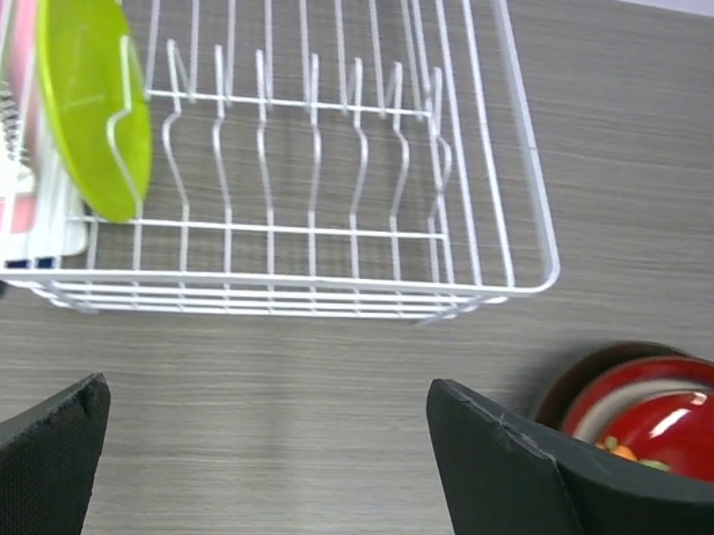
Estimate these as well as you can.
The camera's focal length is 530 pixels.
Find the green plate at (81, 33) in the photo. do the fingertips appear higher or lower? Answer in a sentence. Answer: In the photo, the fingertips appear lower than the green plate at (81, 33).
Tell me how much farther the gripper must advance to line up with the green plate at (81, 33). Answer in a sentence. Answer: Counting only the direction the gripper points, the green plate at (81, 33) is ahead of the jaw tips by 24.1 cm.
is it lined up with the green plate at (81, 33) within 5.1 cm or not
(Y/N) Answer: N
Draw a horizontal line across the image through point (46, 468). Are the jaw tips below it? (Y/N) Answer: N.
